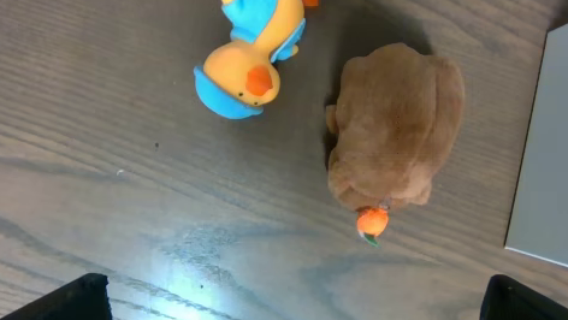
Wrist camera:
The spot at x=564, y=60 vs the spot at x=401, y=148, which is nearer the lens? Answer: The spot at x=401, y=148, it seems.
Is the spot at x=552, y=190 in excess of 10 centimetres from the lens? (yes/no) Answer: Yes
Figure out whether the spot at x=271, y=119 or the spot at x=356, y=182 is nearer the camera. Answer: That would be the spot at x=356, y=182.
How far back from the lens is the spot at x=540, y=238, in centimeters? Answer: Approximately 27.7 centimetres.
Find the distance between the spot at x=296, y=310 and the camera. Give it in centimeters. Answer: I'd estimate 29.7 centimetres.
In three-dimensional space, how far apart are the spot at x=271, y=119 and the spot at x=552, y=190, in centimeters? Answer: roughly 21.1 centimetres
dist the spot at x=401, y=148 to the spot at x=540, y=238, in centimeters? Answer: Estimated: 14.4 centimetres.
